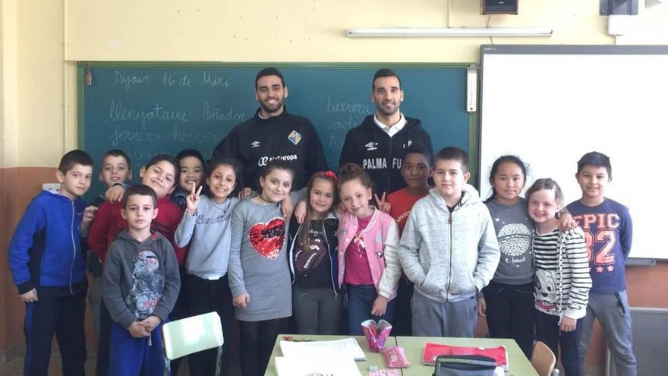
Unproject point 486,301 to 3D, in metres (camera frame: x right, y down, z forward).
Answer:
(0.81, 0.60, 2.80)

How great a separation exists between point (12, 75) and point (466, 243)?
312cm

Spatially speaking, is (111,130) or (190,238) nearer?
(190,238)

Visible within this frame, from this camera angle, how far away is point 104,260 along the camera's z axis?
2.72m

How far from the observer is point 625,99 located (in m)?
3.30

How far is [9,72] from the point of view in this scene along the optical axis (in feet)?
11.4

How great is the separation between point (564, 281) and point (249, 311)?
62.1 inches

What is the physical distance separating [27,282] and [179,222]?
85 centimetres

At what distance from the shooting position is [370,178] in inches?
116

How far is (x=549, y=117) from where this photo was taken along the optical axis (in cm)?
334

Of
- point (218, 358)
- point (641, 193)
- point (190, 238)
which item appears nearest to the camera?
point (218, 358)

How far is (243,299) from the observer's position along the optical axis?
8.68 ft

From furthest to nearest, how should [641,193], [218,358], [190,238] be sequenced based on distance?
[641,193] > [190,238] > [218,358]

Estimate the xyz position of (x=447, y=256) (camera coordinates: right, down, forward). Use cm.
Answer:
(55, 33, 254)

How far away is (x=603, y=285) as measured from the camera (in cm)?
279

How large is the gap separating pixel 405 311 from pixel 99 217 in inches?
67.7

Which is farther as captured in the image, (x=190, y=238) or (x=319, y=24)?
(x=319, y=24)

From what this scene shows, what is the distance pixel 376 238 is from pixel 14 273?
1913 millimetres

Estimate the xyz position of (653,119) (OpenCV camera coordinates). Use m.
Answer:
(1.99, -0.43, 3.29)

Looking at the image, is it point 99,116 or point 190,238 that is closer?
point 190,238

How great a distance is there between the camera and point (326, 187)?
271 centimetres

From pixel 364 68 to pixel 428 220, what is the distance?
1267mm

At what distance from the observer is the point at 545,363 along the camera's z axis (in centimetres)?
191
